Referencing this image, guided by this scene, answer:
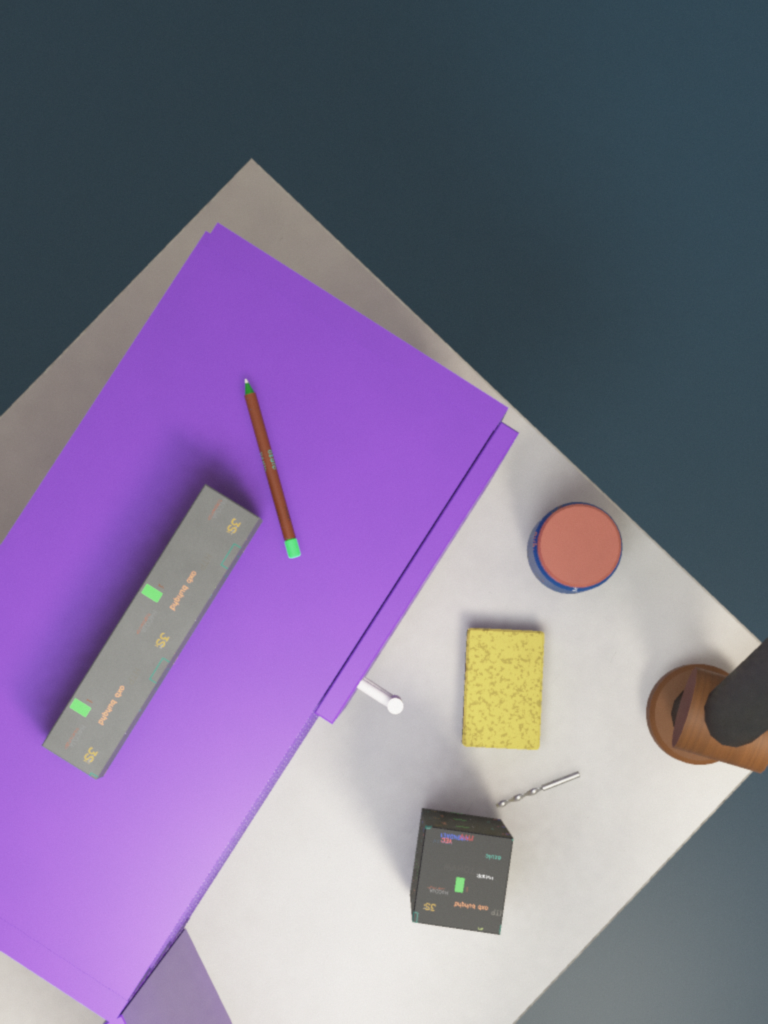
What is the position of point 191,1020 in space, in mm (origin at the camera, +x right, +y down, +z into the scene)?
(-144, 380, 1712)

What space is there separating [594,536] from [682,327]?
1.07 meters

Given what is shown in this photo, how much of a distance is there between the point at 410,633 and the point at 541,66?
45.64 inches

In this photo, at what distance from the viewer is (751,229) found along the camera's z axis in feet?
9.37

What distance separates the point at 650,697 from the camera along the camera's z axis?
6.270 feet

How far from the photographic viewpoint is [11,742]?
4.816ft

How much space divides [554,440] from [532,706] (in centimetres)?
97.4

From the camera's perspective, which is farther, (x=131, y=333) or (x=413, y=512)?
(x=131, y=333)

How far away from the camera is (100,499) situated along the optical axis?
1477mm

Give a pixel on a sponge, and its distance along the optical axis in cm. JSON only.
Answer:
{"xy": [503, 689], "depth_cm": 190.4}

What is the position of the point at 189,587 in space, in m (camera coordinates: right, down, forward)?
(-0.122, 0.047, 1.434)

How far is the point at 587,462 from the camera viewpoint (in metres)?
2.84

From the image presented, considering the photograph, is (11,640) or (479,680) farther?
(479,680)

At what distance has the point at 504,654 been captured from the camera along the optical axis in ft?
6.25

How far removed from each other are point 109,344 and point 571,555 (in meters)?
0.44

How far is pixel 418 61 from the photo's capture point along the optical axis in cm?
287.0

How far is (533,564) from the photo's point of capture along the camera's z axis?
74.06 inches

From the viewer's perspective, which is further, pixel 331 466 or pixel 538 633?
pixel 538 633
